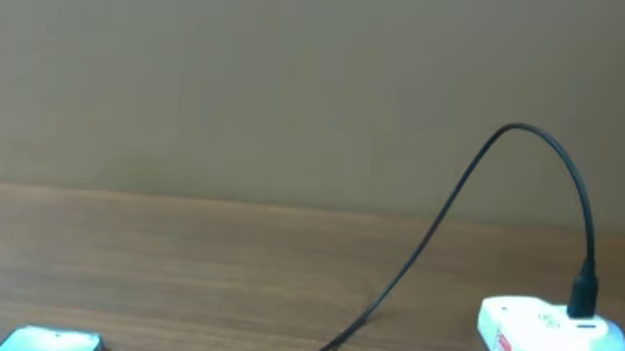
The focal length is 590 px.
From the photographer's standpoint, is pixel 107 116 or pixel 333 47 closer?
pixel 333 47

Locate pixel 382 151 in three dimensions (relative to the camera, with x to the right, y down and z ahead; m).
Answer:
(0.072, -0.024, 0.623)

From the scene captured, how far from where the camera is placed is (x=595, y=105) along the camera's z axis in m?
0.586

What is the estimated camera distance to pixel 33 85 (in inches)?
25.17

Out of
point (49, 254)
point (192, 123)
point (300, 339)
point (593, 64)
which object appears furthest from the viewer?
point (192, 123)

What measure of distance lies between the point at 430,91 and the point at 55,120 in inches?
16.20

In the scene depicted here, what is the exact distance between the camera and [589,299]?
13.91 inches

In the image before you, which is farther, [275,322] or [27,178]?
[27,178]

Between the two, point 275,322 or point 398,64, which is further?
point 398,64

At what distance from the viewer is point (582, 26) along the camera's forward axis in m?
0.560

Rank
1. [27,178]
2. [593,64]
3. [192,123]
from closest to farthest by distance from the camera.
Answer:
[593,64]
[192,123]
[27,178]

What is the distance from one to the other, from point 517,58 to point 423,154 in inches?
4.95

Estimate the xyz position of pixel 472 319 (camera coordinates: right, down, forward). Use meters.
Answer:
(0.124, 0.112, 0.455)

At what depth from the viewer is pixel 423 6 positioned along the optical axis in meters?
0.568

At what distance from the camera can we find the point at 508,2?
1.836 ft

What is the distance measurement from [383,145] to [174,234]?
0.765ft

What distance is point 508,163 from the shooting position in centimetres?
61.6

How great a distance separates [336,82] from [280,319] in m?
0.264

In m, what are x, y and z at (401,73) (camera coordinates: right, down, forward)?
(0.087, -0.099, 0.593)

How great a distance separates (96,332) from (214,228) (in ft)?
0.622

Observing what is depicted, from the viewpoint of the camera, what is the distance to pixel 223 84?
61.6 centimetres

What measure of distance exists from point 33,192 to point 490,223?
20.15 inches

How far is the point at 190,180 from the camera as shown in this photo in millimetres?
659
